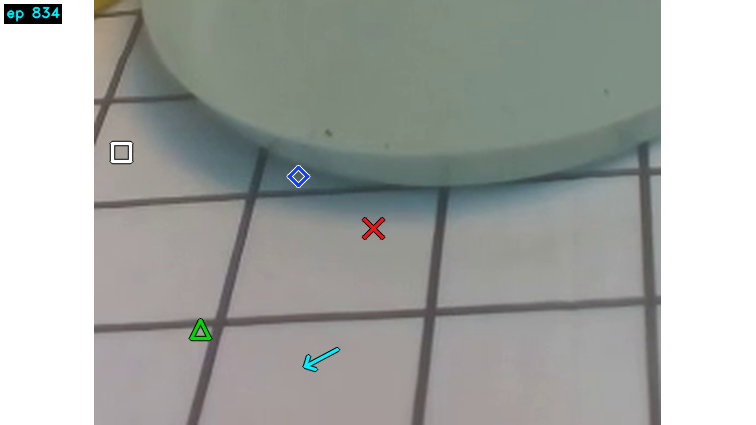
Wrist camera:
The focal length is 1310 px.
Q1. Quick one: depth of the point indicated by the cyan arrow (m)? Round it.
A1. about 0.29 m

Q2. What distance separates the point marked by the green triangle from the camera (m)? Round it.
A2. about 0.30 m

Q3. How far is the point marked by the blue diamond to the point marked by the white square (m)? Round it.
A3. about 0.05 m

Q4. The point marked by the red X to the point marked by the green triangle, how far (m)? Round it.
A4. about 0.05 m

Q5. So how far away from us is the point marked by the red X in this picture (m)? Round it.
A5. about 0.31 m

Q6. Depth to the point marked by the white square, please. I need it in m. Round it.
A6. about 0.35 m

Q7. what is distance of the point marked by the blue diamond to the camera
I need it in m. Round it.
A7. about 0.33 m

